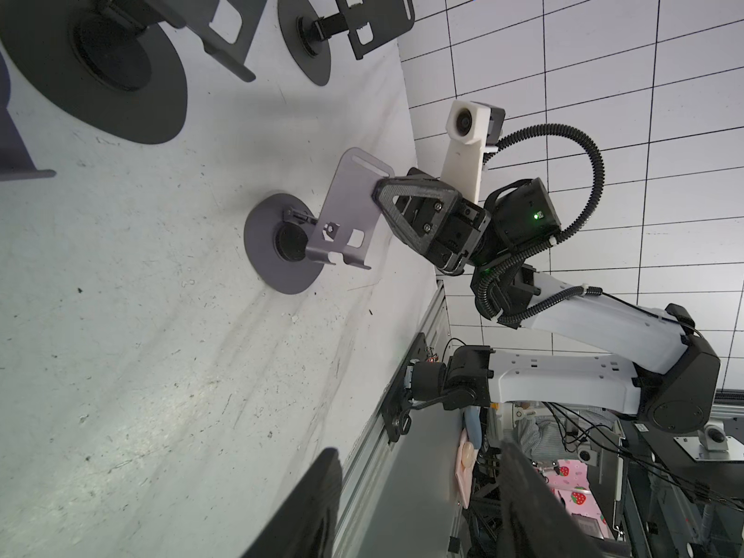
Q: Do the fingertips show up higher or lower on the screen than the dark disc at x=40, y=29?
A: In the shot, the fingertips appear lower than the dark disc at x=40, y=29.
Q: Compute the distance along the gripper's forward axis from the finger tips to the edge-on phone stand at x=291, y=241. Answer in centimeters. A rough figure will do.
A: Close to 22 cm.
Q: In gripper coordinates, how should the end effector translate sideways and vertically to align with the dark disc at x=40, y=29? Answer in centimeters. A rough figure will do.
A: Shift 18 cm to the left and 12 cm up.
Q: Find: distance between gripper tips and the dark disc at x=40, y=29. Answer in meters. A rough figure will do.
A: 0.25 m away.
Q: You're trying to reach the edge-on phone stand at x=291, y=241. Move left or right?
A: Going by the photo, left.
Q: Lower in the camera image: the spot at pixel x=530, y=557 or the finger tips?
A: The spot at pixel x=530, y=557 is lower in the camera image.
